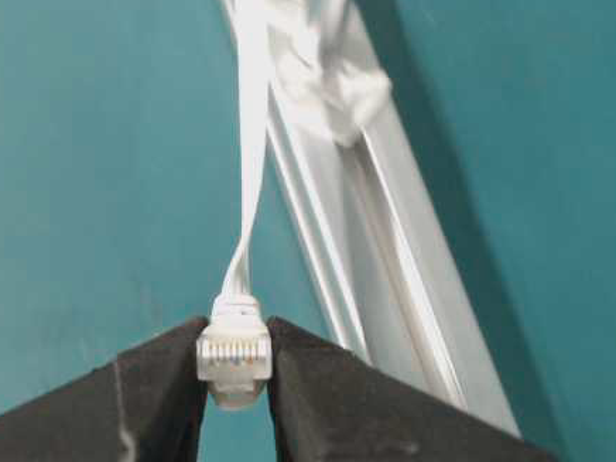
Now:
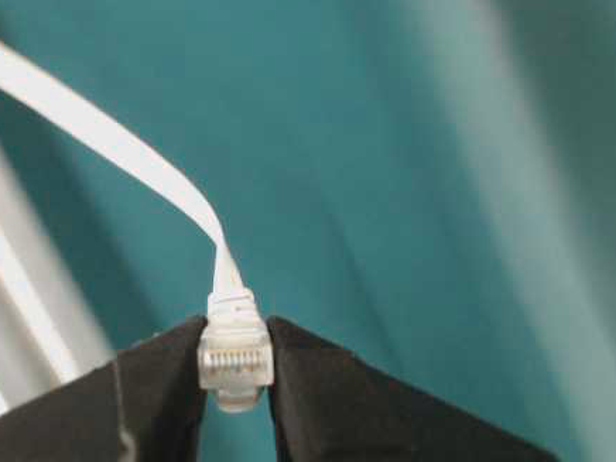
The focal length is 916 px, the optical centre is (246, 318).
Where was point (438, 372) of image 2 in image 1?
out of view
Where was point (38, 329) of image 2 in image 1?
hidden
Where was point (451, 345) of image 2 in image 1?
out of view
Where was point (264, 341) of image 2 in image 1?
moved
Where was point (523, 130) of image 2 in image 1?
out of view
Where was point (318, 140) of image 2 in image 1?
out of view
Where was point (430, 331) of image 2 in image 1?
out of view
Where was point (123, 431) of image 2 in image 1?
on the gripper
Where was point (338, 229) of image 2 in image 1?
out of view
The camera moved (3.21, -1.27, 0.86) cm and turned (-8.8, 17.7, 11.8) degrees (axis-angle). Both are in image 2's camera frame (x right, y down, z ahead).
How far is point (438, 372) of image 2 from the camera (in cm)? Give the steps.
Same point in image 1: out of view, so can't triangulate
Depth by eye: about 27.8 cm
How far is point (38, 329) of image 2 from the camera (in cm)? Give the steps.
Same point in image 1: hidden, so can't triangulate
Depth by eye: about 22.4 cm
